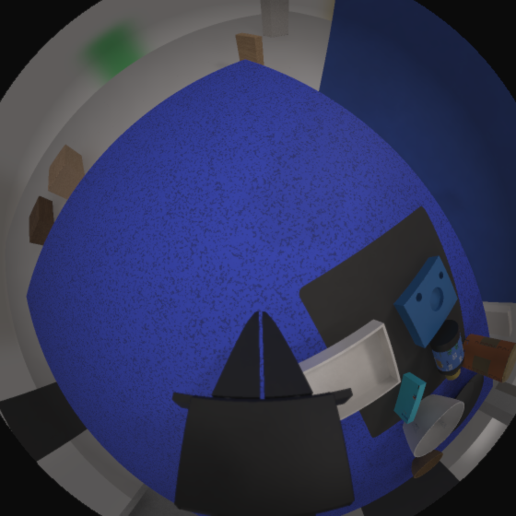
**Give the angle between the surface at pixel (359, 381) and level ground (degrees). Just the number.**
0

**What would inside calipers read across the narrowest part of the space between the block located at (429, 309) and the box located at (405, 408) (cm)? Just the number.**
4.6

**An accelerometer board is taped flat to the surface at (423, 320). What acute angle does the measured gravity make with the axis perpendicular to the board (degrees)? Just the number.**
0

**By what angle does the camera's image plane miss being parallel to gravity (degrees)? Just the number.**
82

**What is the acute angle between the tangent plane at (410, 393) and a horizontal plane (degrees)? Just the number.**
90

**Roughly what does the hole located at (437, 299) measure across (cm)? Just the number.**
3.3

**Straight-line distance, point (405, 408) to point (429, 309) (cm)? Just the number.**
15.1

